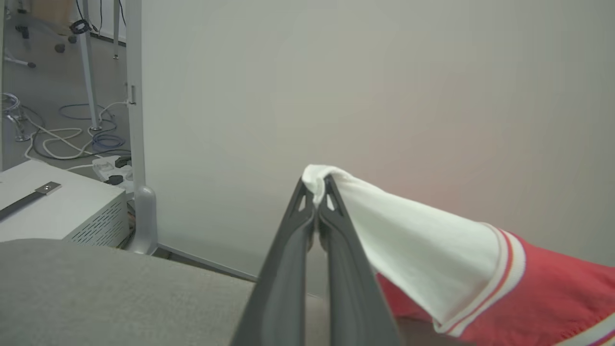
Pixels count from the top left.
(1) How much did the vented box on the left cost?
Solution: The photo can't show what the box cost, so I can't tell.
(2) In this picture, how far from the camera is the grey vented box seen at <57, 206>?
Solution: 0.467 metres
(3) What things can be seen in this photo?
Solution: A gripper, red and white fabric, a pale partition, a grey surface, a light-coloured vented box, cables, a power strip and metal posts are in view.
(4) Depth check: which is nearer the camera, the pale partition wall seen at <384, 95> or the metal post seen at <135, 120>?
Solution: the pale partition wall
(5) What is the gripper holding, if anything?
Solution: The white part of a red and white cloth
